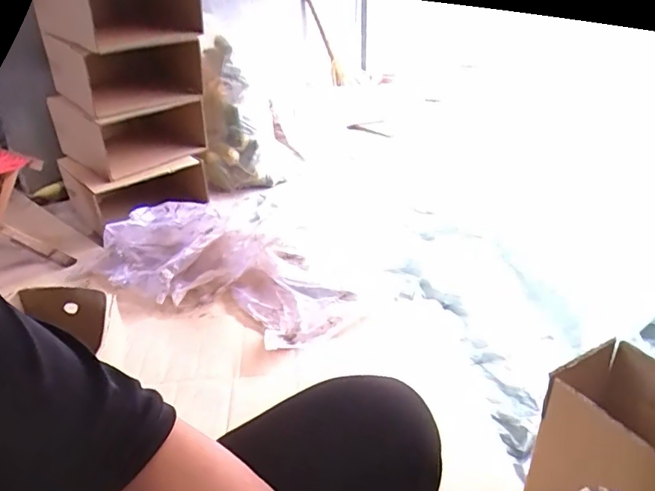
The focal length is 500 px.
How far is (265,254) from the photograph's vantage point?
1.328 metres

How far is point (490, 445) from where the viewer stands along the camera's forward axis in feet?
2.895

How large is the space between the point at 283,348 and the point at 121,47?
1.071 meters

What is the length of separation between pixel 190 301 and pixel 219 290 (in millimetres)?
81

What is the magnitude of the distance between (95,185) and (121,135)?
0.182 m

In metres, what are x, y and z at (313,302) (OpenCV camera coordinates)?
(-0.033, 0.136, 1.196)

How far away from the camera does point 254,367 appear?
1.036m

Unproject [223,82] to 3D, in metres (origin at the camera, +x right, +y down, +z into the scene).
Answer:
(-0.389, -0.611, 1.863)

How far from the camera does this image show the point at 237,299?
49.53 inches

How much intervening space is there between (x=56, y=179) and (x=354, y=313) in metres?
1.349

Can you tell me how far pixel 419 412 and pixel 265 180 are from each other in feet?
5.329

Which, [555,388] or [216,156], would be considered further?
[216,156]

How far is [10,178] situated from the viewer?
53.42 inches

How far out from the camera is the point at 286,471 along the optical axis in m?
0.416

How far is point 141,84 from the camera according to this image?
154.2cm

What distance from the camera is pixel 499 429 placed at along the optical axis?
0.898m

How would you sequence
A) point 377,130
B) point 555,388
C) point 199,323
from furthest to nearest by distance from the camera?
1. point 377,130
2. point 199,323
3. point 555,388

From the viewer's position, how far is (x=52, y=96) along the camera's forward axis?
1653 mm

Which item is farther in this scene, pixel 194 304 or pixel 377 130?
pixel 377 130

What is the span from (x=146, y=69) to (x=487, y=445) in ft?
4.651

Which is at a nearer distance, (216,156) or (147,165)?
(147,165)

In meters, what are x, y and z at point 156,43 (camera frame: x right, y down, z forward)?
(-0.531, -0.626, 1.540)

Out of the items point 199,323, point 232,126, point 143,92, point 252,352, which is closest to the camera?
point 252,352
